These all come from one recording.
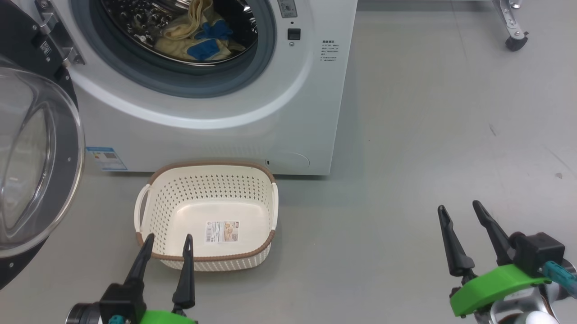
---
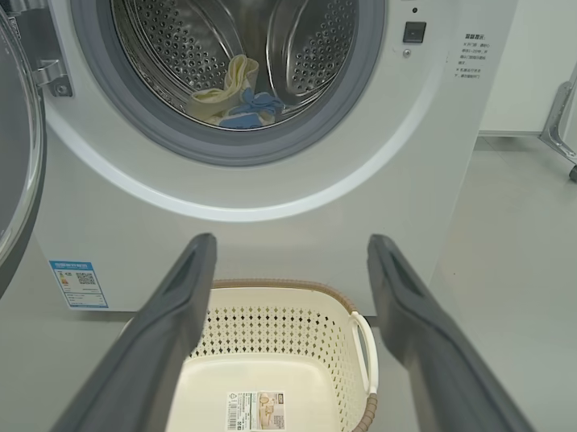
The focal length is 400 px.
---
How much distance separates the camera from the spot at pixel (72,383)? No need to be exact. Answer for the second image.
Approximately 24 inches.

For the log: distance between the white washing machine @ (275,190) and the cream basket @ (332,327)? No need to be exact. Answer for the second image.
Looks like 8 inches.

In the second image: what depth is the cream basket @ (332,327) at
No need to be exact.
Roughly 23 inches.

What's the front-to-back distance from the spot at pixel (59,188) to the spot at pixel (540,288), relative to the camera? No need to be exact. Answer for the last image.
Roughly 10 inches.

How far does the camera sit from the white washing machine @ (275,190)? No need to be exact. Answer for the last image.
The depth is 21 inches.

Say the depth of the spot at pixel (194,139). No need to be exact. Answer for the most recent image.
Looks like 20 inches.

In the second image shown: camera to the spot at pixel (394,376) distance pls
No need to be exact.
Depth: 24 inches.

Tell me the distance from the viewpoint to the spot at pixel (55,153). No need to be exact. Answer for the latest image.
19 inches, roughly.

